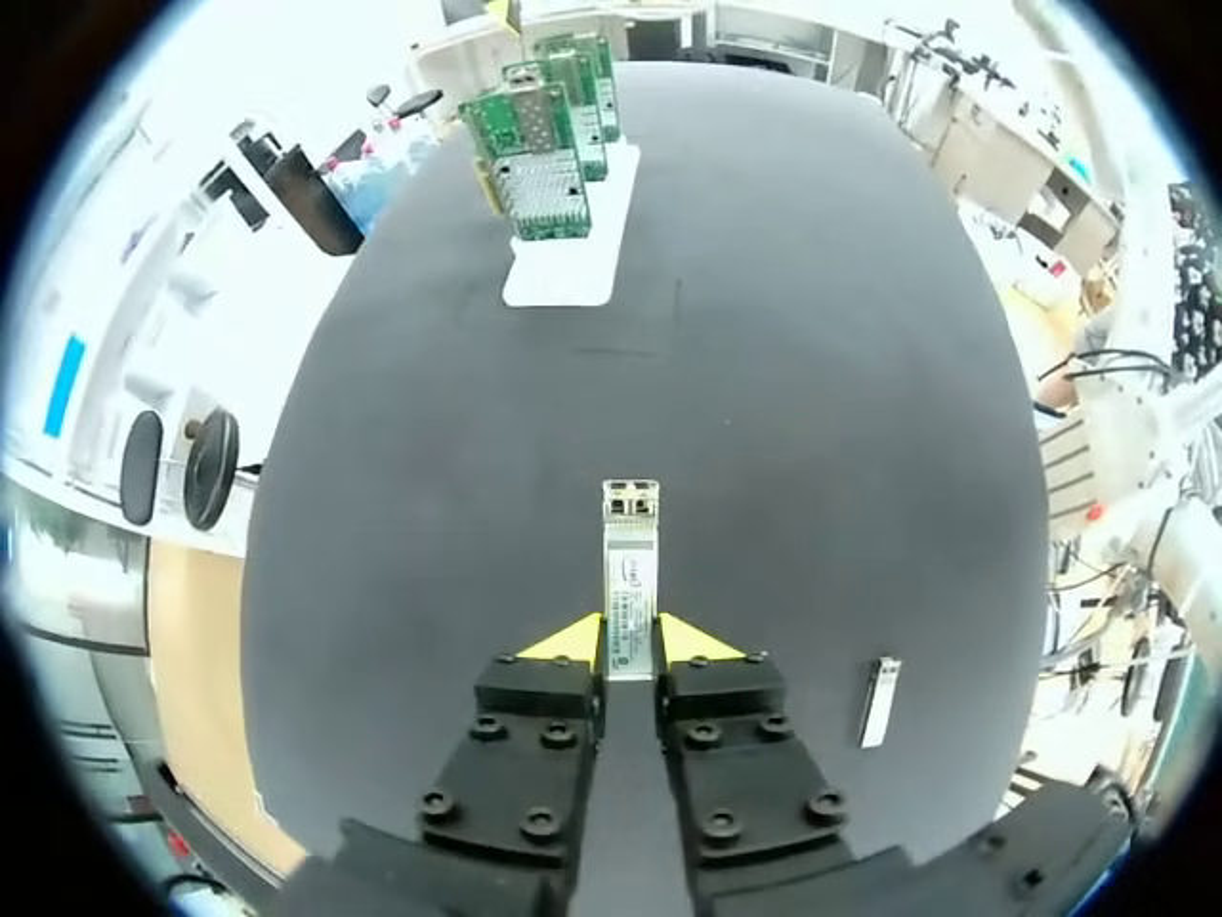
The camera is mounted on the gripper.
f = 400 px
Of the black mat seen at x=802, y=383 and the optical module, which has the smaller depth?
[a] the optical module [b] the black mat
[a]
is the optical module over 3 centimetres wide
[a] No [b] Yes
[a]
